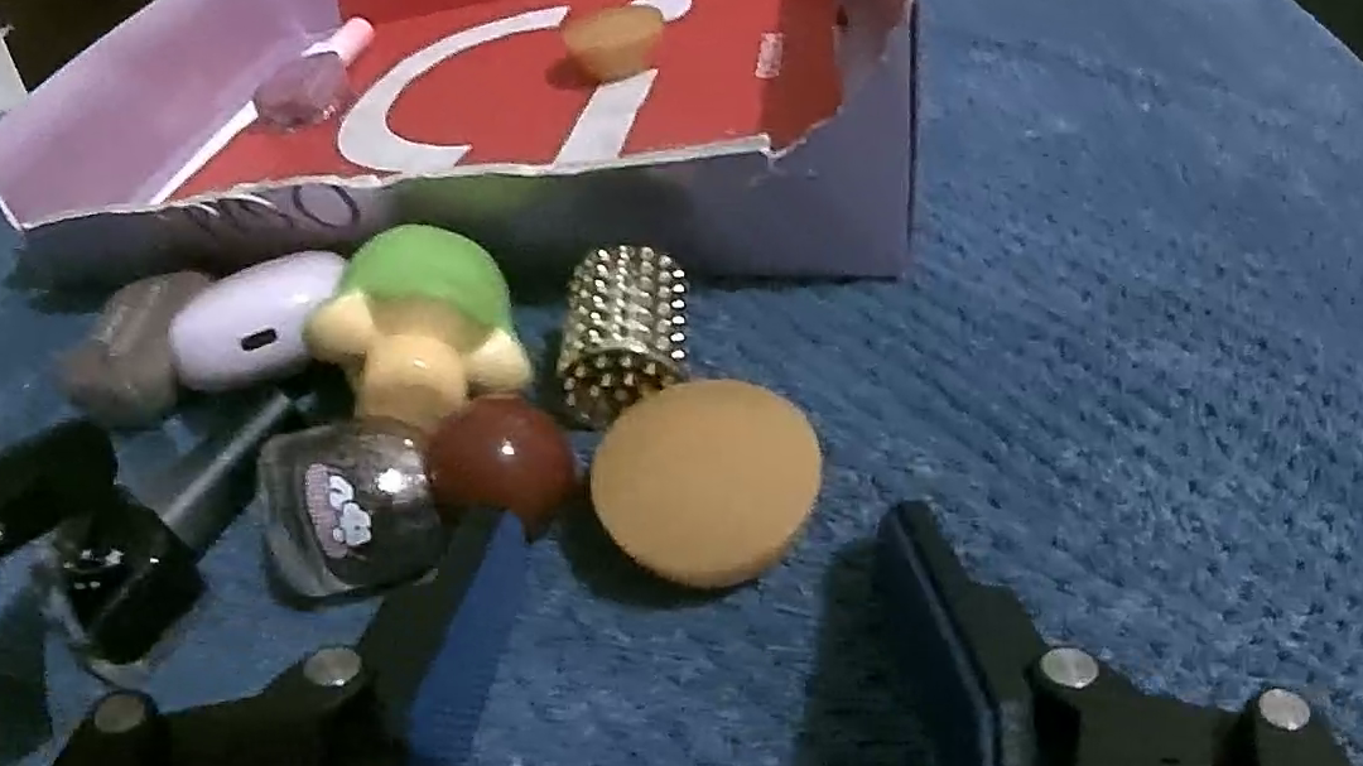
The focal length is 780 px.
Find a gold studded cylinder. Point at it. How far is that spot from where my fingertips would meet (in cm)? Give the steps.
Where the fingertips would meet: at (704, 534), depth ≈ 12.9 cm
Gold studded cylinder: at (627, 336), depth ≈ 14.1 cm
Forward = object depth − fingertip depth = 14.1 − 12.9 = 1.2 cm
Right of the fingertips ≈ -1.4 cm
Down from the fingertips ≈ -3.4 cm
Distance = √(forward² + right² + down²) = √(1.2² + (-1.4)² + (-3.4)²) = 3.9 cm
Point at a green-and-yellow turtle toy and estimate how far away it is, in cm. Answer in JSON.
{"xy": [419, 317], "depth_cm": 14.3}
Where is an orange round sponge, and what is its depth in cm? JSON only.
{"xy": [706, 481], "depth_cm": 12.3}
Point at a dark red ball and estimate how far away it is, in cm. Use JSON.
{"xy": [501, 468], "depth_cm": 12.7}
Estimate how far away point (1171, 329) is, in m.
0.153
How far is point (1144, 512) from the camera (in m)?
0.123
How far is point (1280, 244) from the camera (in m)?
0.168
